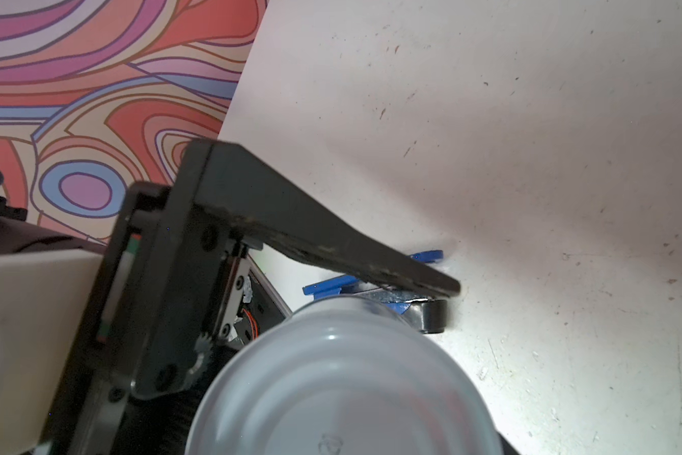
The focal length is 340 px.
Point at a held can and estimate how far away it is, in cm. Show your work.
Location: (345, 442)
Opposite edges: (190, 429), (494, 429)
Span in pixels = 494 - 190 = 304 px
True span ≈ 7.0 cm
Depth = focal length × true span / span in pixels = 340 × 7.0 / 304 = 7.8 cm
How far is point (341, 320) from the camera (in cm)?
7.9
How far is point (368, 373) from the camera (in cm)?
7.9
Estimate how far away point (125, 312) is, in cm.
9.4
